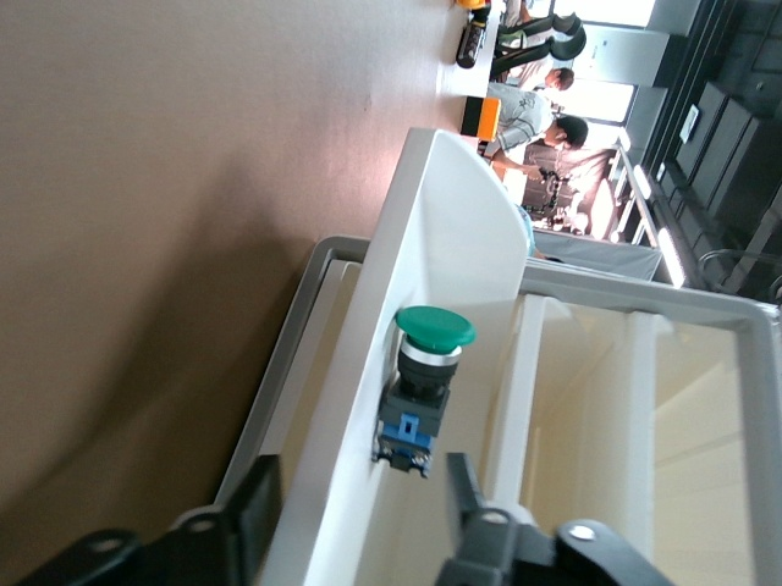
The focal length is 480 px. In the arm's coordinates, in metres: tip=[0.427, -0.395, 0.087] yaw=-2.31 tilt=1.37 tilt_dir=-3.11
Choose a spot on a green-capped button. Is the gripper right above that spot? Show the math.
Green-capped button: at (435, 330)
Spot straight below the gripper: (129, 408)
Error right in the picture: about 0.067 m
Error up in the picture: about 0.003 m
Picture right, in the arm's axes = (cos(yaw), sin(yaw)) = (cos(-2.31), sin(-2.31)) = (-0.674, -0.739)
Picture up, in the arm's axes = (-sin(yaw), cos(yaw)) = (0.739, -0.674)
Move = error right * picture right + error up * picture up = 0.067 * (-0.674, -0.739) + 0.003 * (0.739, -0.674) = (-0.043, -0.052) m
New position = tip + move = (0.427, -0.395) + (-0.043, -0.052) = (0.384, -0.447) m
Distance to move = sqrt((-0.043)^2 + (-0.052)^2) = 0.067 m
Lined up (within 0.02 m)? 0.067 >= 0.02, so no
